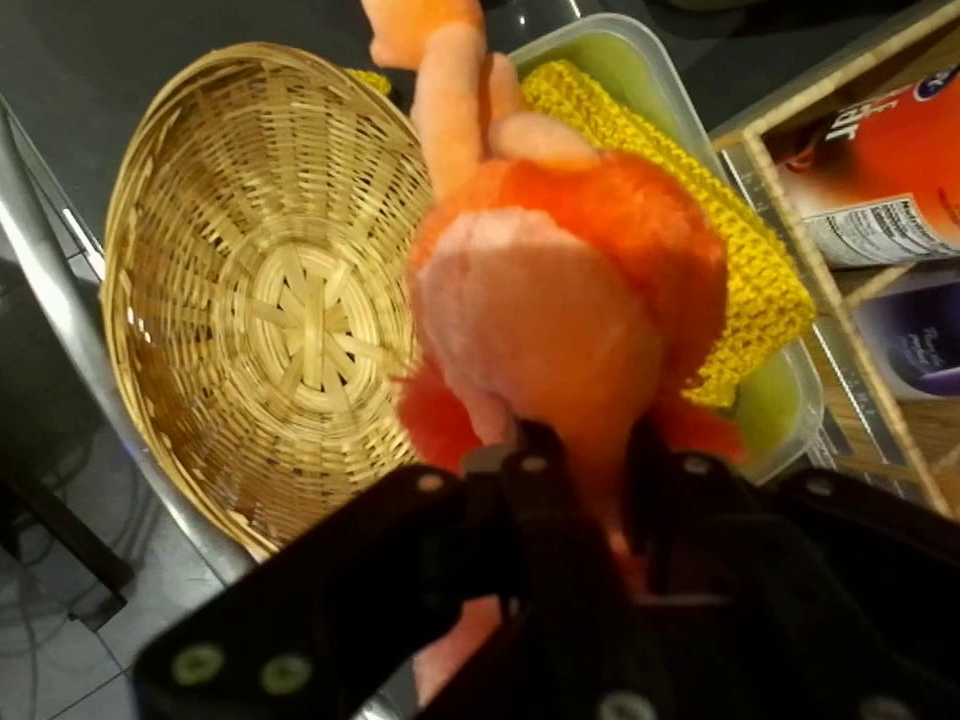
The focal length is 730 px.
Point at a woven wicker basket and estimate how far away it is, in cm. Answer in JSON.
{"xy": [271, 198], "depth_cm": 35.3}
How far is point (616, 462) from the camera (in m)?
0.140
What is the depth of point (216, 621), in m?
0.089
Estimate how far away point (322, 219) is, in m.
0.363
